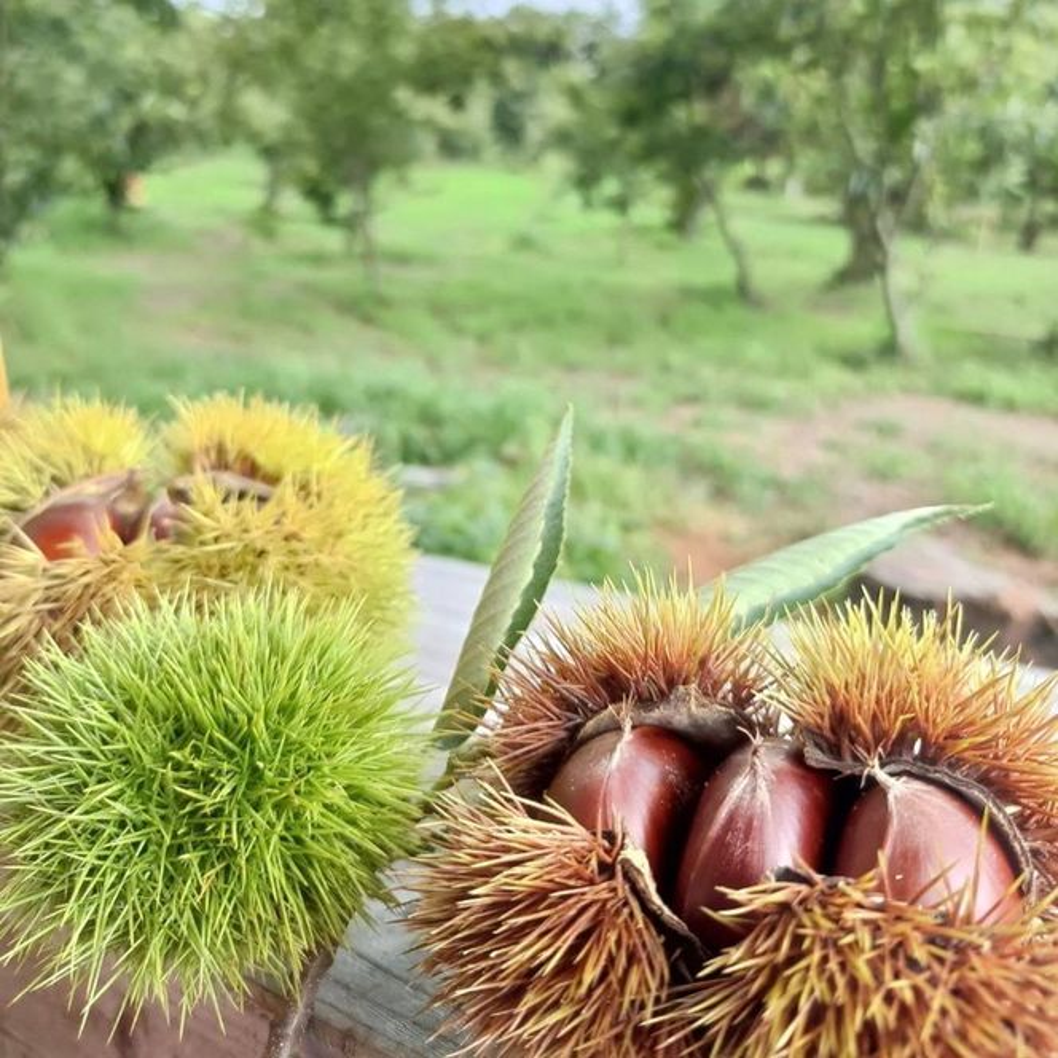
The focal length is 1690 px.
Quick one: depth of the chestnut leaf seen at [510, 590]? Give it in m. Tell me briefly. The camera is 0.310 m from the chestnut leaf seen at [510, 590].
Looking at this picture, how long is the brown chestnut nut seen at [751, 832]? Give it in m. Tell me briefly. Approximately 0.030 m.
